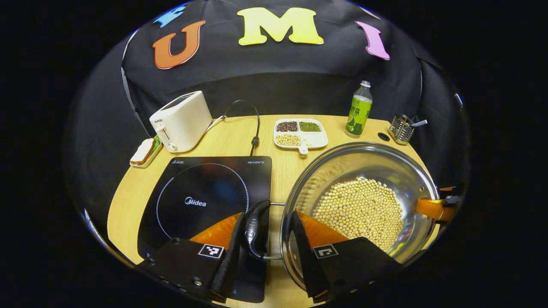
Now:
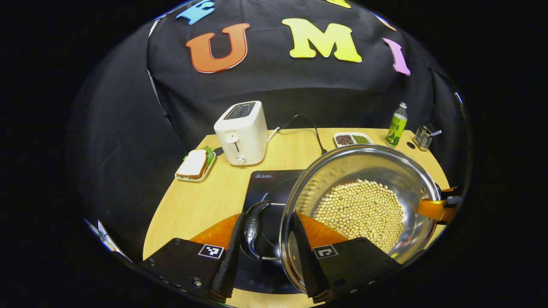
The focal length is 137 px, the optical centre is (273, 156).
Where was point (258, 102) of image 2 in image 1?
[198, 92]
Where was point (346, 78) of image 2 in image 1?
[302, 61]
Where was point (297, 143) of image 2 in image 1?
[235, 131]
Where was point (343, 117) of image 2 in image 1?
[299, 104]
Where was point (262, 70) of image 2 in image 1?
[211, 61]
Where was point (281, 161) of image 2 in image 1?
[210, 148]
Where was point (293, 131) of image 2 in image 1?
[238, 119]
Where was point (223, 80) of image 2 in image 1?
[178, 73]
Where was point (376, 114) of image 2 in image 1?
[342, 101]
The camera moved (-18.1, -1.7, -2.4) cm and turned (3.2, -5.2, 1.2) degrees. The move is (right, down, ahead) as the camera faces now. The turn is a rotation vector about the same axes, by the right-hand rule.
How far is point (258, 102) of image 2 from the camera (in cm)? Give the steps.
Same point in image 1: (198, 92)
Lens distortion: too large to triangulate
Estimated depth ≈ 44.6 cm
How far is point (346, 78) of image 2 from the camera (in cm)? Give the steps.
Same point in image 1: (302, 61)
Lens distortion: too large to triangulate
Estimated depth ≈ 44.9 cm
